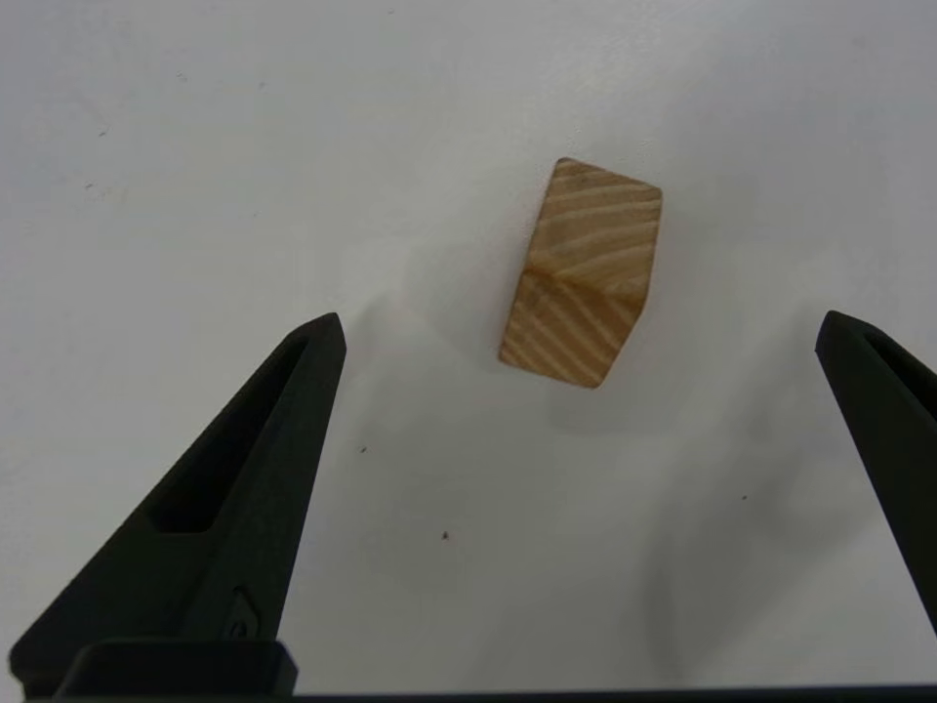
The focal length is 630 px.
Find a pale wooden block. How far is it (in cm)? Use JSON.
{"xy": [580, 299], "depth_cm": 12.4}
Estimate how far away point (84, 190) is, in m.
0.14
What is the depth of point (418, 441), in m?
0.15
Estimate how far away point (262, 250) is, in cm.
14.4
